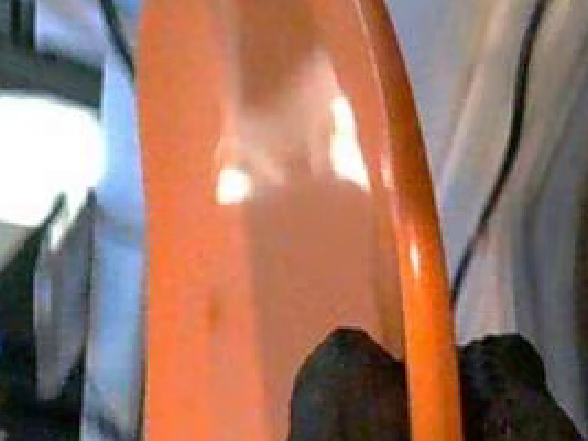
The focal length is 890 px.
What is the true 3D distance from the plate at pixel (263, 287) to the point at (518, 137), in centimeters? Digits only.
33.8
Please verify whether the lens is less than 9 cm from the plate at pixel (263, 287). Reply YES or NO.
NO
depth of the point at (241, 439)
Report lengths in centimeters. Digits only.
18.5
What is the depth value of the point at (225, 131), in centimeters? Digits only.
19.5
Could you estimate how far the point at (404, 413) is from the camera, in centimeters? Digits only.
7.7
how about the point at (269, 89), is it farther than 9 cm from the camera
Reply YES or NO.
YES
